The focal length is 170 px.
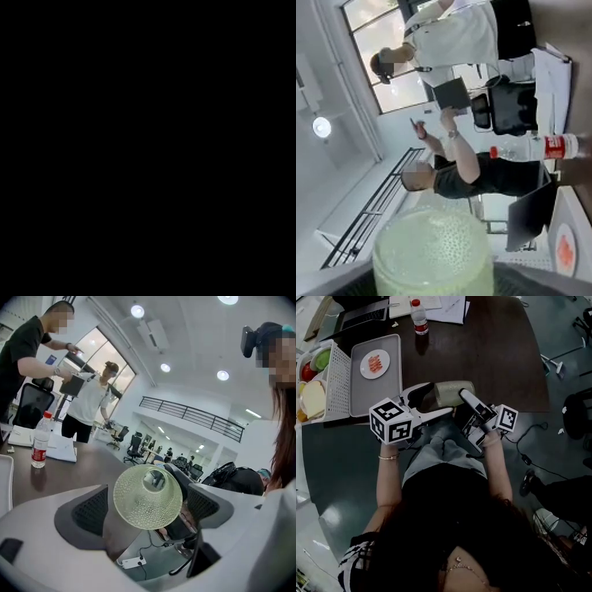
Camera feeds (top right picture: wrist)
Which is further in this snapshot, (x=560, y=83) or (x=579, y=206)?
(x=560, y=83)

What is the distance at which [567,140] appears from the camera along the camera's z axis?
1.208ft

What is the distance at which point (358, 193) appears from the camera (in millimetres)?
3861

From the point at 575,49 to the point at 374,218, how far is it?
340.2cm

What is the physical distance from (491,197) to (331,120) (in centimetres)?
538.2

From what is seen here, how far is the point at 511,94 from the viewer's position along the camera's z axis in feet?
4.79

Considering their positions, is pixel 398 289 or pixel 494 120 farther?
pixel 494 120

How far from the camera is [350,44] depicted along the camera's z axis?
4.10m

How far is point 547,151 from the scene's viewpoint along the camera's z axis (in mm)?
381

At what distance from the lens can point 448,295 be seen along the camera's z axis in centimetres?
6.9

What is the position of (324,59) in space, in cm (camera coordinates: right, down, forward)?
(-309.2, -248.4, 381.1)

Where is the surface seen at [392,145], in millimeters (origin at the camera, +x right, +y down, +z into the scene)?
(-1594, -93, 5136)

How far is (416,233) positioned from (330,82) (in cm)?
546.3

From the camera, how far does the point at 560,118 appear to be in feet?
1.46

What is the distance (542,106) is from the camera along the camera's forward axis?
60.4cm

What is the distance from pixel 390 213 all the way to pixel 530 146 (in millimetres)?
2551

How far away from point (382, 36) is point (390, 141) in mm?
2907

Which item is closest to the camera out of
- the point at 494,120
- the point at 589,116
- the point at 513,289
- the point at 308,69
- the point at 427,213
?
the point at 513,289

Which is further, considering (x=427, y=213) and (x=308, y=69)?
(x=308, y=69)

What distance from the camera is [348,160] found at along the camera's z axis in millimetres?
4963

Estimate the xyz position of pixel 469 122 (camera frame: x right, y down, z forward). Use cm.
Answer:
(63.1, -63.9, 417.2)

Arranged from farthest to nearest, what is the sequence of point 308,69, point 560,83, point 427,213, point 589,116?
point 308,69 > point 560,83 > point 589,116 > point 427,213

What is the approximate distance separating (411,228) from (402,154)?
503.5 centimetres
